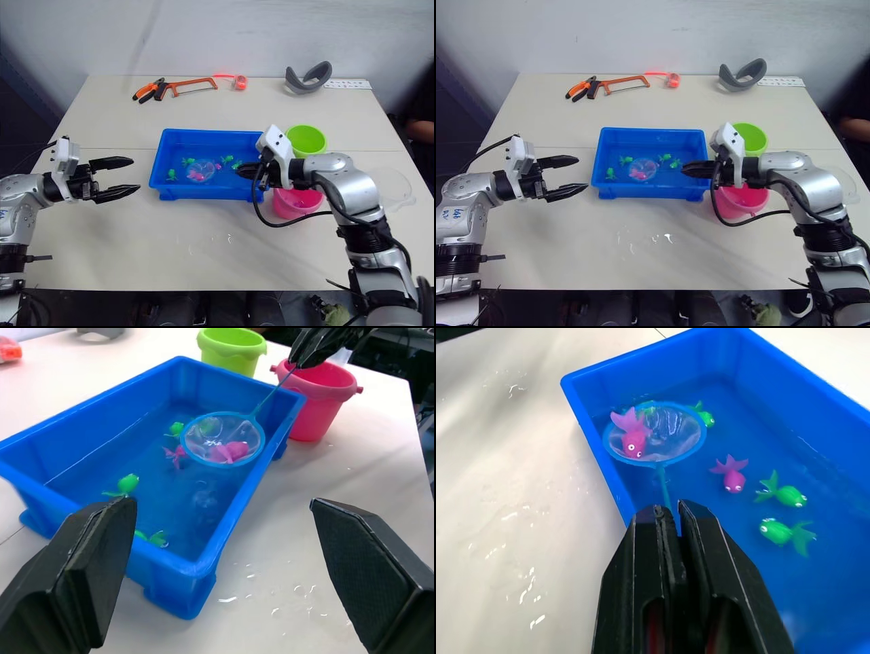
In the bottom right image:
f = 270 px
(1) Depth ordering question: point <572, 487> in front of the pink fish near <633, 440> relative to the camera?
1: Yes
2: No
Solution: 2: No
(2) Are the camera and point <803, 482> separated by more than 100 millimetres?
1: Yes
2: No
Solution: 1: Yes
(3) Along the viewing direction, how far away is point <495, 616>?
1: 210 millimetres
2: 117 millimetres
3: 65 millimetres
Solution: 1: 210 millimetres
(4) I want to know how far point <506, 367> is from the camera.
1: 848 millimetres
2: 1759 millimetres
3: 409 millimetres
4: 197 millimetres
Solution: 3: 409 millimetres
